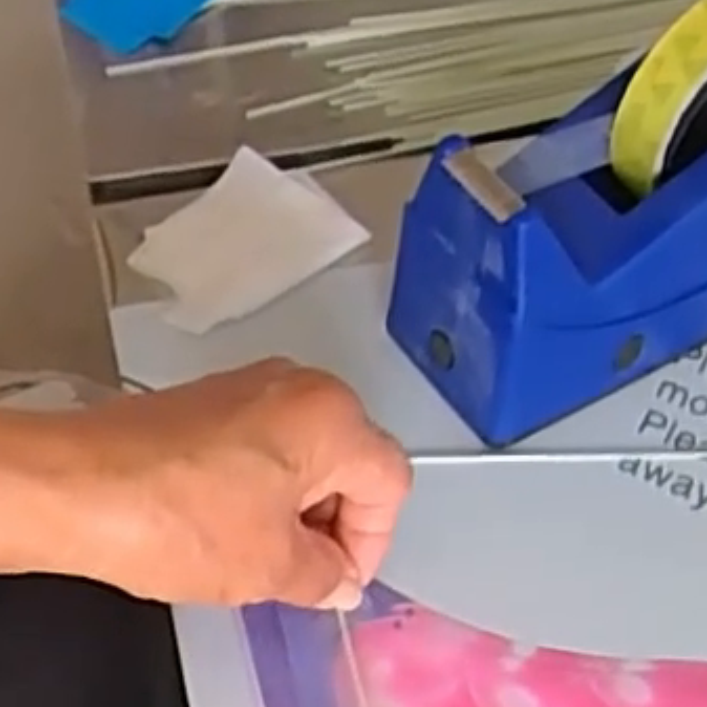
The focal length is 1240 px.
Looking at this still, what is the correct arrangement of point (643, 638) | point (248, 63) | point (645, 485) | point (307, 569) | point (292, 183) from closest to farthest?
point (307, 569) < point (643, 638) < point (645, 485) < point (292, 183) < point (248, 63)

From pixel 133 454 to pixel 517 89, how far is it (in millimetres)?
305

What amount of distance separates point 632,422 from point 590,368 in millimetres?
31

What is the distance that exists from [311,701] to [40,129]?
0.876 meters

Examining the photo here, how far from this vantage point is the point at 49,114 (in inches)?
45.42

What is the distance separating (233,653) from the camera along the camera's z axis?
0.367 m

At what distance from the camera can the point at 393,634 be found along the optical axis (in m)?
0.388

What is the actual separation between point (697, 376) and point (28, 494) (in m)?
0.257

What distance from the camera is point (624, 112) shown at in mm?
403

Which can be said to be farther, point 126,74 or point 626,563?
point 126,74

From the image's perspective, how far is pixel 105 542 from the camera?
30.8 centimetres

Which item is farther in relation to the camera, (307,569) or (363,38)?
(363,38)

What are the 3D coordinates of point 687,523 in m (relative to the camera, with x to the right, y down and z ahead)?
(0.114, 0.058, 0.416)

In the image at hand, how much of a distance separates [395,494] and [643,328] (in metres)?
0.116

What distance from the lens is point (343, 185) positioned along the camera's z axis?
1.703ft

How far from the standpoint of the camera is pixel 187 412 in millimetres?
328

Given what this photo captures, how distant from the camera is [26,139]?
1146mm

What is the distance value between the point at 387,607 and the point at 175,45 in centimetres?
29.3

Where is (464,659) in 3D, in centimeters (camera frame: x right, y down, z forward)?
(3.5, 9.5, 38.1)

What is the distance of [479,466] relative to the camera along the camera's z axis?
43.1cm

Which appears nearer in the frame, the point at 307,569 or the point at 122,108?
the point at 307,569

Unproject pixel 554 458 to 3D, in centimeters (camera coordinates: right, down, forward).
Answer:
(7.1, 3.7, 43.2)

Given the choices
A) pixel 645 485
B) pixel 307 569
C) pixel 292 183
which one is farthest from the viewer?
pixel 292 183
